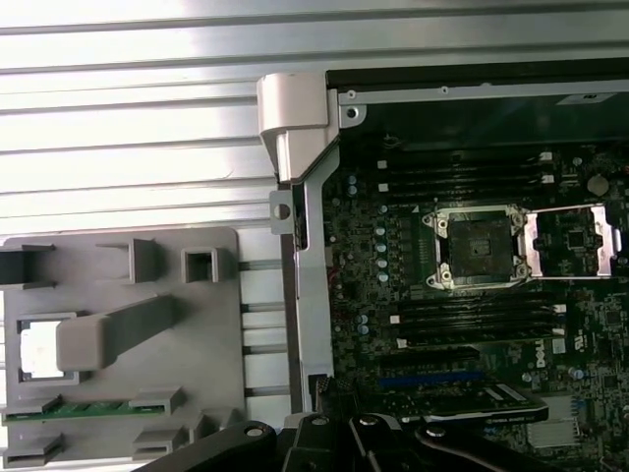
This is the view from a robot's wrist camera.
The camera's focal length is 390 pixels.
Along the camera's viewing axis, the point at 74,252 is 0.362 m out.
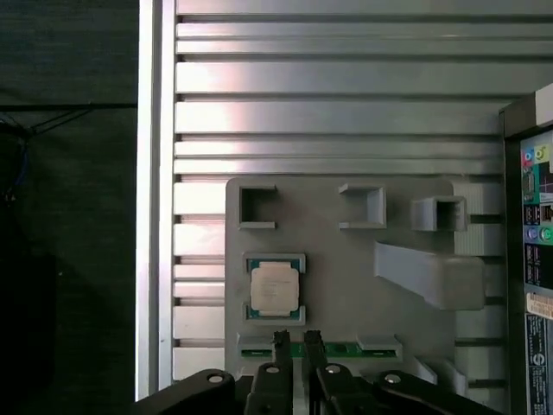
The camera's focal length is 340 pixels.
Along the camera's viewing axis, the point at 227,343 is 0.321 m out.
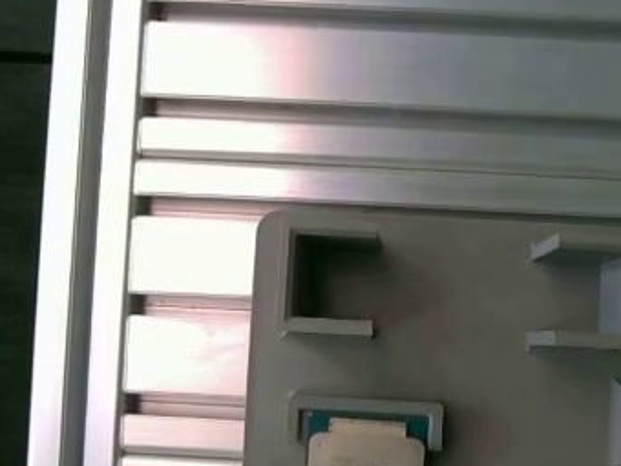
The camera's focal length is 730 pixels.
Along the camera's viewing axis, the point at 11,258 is 1.176 m out.
